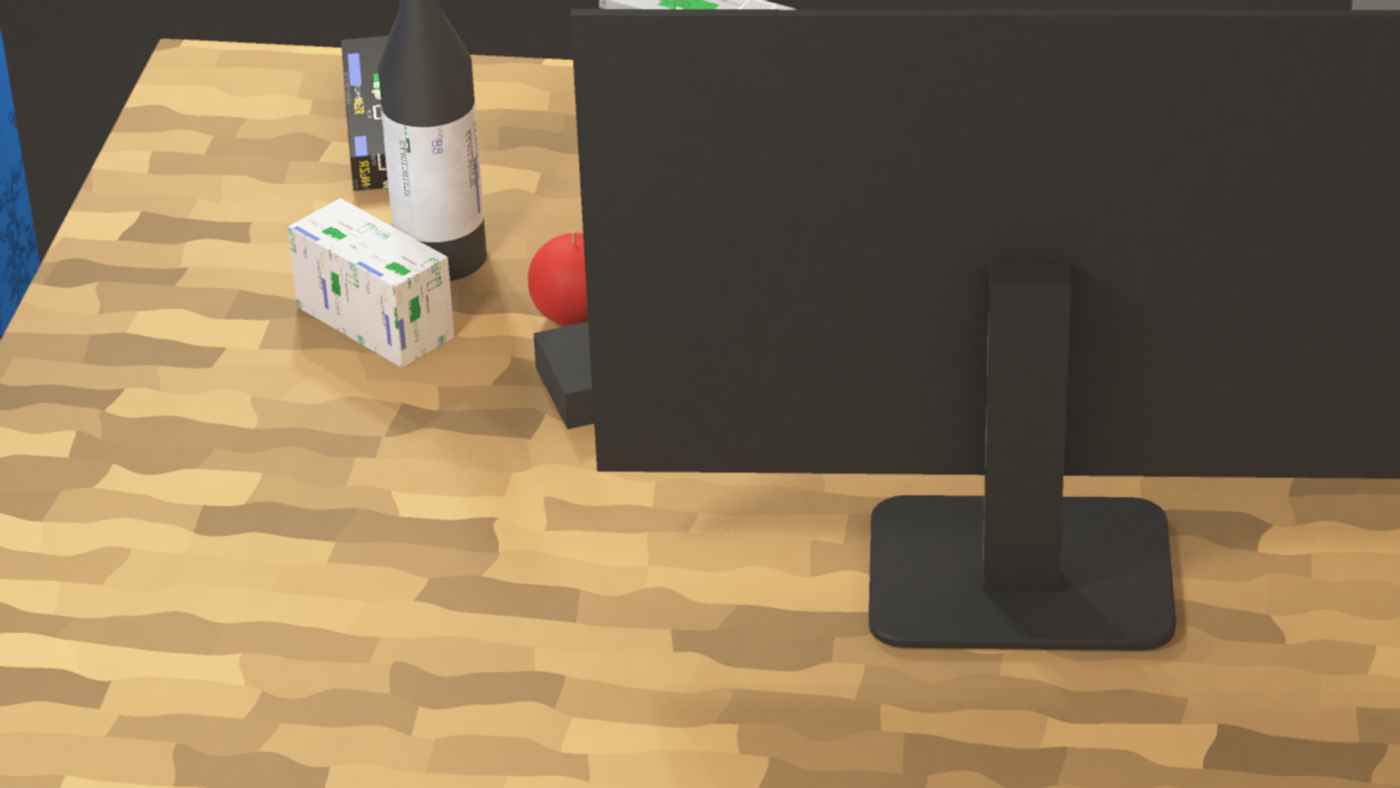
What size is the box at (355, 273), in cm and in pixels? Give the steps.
True span ≈ 15.3 cm
Edges: (289, 235), (453, 329)
Span in the image = √((453 − 289)² + (329 − 235)²) = 189 px
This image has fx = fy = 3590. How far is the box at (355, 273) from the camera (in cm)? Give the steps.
Depth = focal length × true span / span in the image = 3590 × 15.3 / 189 = 290.6 cm
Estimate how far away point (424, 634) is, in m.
2.59
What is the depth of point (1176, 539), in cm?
265.5
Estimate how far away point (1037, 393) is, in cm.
249.1
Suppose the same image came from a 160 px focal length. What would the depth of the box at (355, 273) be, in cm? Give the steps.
Depth = focal length × true span / span in the image = 160 × 15.3 / 189 = 13.0 cm
